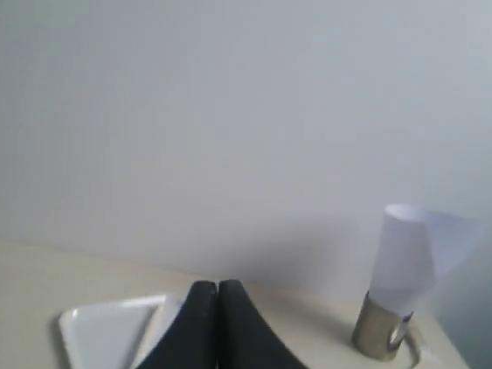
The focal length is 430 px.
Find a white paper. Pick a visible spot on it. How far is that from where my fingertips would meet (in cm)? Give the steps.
Where the fingertips would meet: pixel (219, 314), depth ≈ 12.0 cm
White paper: pixel (423, 242), depth ≈ 54.4 cm
Ahead = object depth - fingertip depth = 54.4 - 12.0 = 42.4 cm
Right of the fingertips ≈ 26.1 cm
Down from the fingertips ≈ 2.8 cm
Distance = sqrt(ahead^2 + right^2 + down^2) = sqrt(42.4^2 + 26.1^2 + 2.8^2) = 49.9 cm
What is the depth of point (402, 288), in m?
0.597
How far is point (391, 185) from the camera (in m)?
0.688
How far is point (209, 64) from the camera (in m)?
0.639
